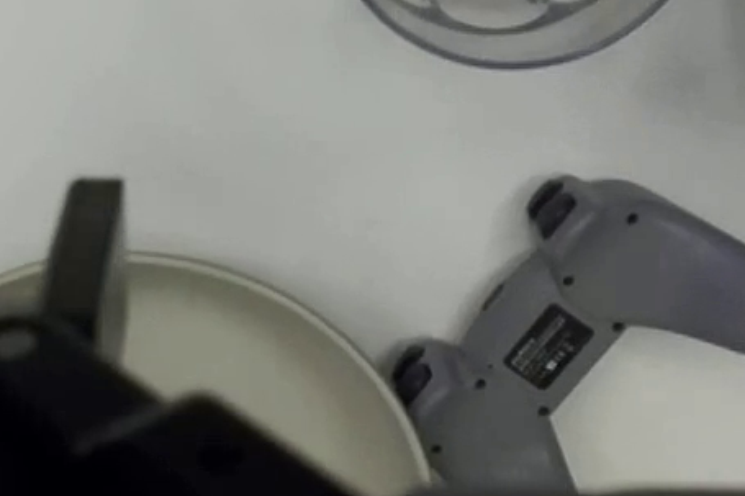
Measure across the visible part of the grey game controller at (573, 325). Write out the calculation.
Actual size ≈ 12.9 cm
Edge pixels: (416, 426), (721, 231)
Size in pixels = √((721 - 416)² + (426 - 231)²) = 362 px
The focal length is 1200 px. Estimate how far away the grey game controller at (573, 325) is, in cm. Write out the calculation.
Distance from the camera = focal length × actual size / size in pixels = 1200 × 12.9 / 362 = 42.8 cm
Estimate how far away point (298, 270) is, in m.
0.468
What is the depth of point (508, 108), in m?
0.446
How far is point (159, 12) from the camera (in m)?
0.446
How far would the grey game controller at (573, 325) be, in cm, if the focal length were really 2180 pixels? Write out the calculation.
Distance from the camera = focal length × actual size / size in pixels = 2180 × 12.9 / 362 = 77.7 cm
